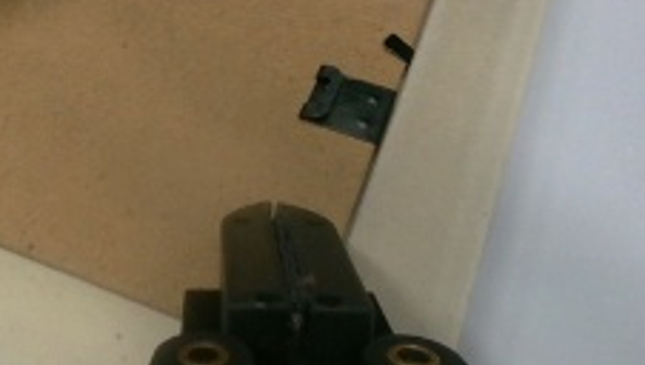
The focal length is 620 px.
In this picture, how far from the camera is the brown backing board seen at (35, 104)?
It's roughly 14.5 centimetres from the lens.

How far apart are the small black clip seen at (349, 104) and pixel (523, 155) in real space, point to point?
Somewhere around 4.0 centimetres.

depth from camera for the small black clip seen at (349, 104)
The small black clip seen at (349, 104) sits about 14.9 centimetres away.

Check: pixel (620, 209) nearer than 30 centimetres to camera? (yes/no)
yes

